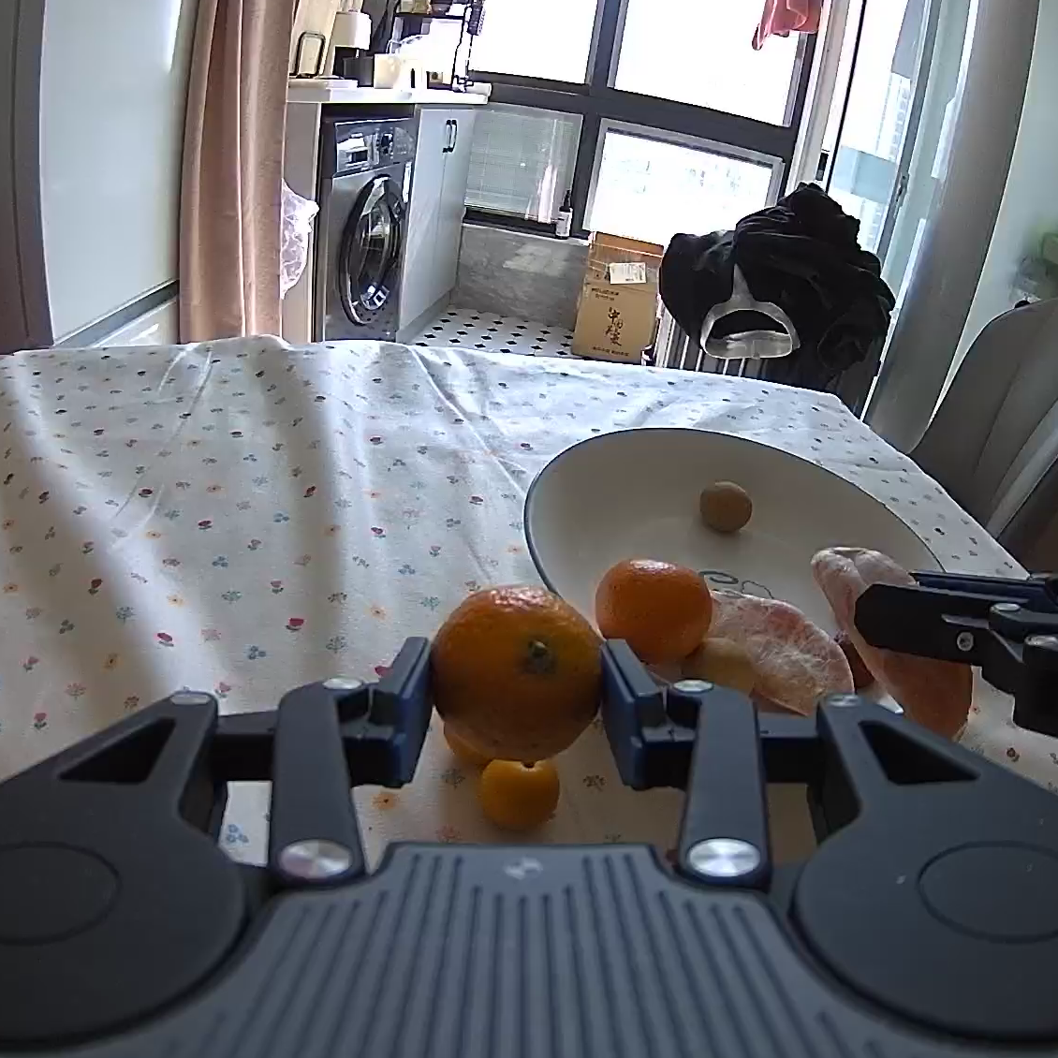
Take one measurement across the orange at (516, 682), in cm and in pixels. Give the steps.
True span ≈ 3.6 cm
Opposite edges: (516, 586), (516, 759)
Span in the image = 759 - 586 = 173 px
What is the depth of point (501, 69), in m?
2.498
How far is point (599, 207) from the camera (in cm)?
273.8
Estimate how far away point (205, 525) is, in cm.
30.9
